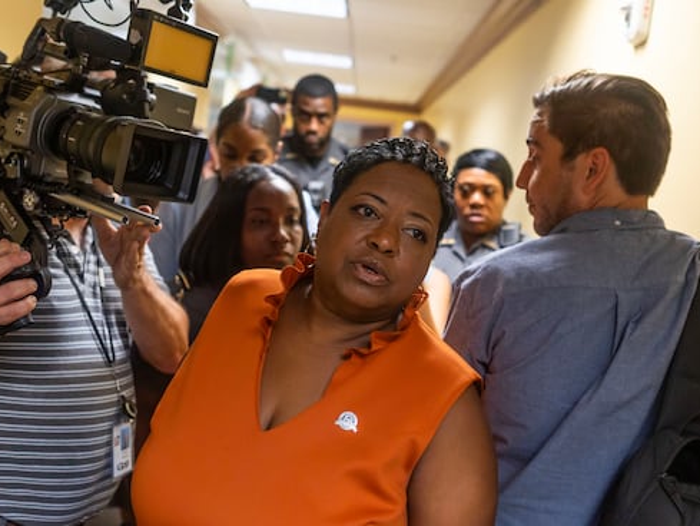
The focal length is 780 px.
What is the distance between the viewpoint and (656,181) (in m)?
1.34

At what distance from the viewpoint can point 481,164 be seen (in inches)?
115

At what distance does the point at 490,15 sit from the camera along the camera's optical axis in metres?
4.52

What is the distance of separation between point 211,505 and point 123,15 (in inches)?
31.7

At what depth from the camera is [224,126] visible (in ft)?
8.20

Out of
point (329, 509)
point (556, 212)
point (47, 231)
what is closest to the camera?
point (329, 509)

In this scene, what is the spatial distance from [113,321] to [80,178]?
15.2 inches

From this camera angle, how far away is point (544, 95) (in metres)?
1.39

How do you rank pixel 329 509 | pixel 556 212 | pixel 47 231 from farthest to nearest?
1. pixel 556 212
2. pixel 47 231
3. pixel 329 509

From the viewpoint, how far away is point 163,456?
108 cm

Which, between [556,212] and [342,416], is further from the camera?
[556,212]

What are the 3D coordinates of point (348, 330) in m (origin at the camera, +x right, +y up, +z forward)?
(0.00, -0.10, 1.14)

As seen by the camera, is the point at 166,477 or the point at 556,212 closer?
the point at 166,477

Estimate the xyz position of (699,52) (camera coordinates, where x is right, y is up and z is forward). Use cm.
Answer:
(90, 54, 201)

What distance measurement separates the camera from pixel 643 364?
1.20 metres

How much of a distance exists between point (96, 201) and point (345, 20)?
459cm

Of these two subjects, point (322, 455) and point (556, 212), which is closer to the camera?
point (322, 455)

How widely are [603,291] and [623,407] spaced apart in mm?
181

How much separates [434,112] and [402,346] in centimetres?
765

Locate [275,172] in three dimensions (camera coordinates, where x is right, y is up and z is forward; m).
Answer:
(-0.18, 0.22, 1.88)

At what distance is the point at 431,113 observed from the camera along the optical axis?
877cm

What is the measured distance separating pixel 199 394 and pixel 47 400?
0.31 meters

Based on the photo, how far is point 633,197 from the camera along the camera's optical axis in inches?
52.2
